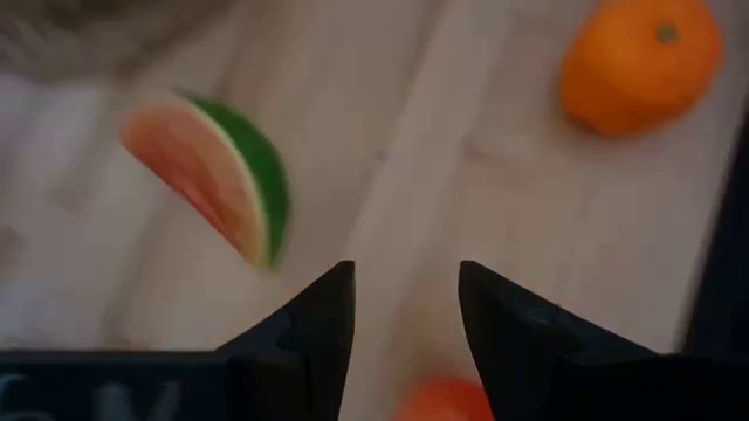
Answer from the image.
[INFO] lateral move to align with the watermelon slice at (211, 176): left 11.4 cm
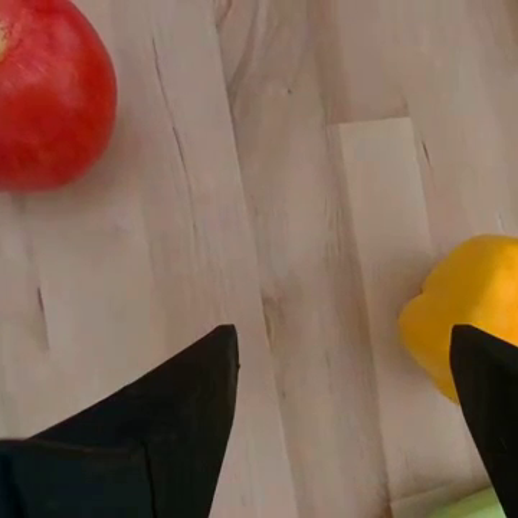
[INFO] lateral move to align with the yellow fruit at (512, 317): right 6.3 cm
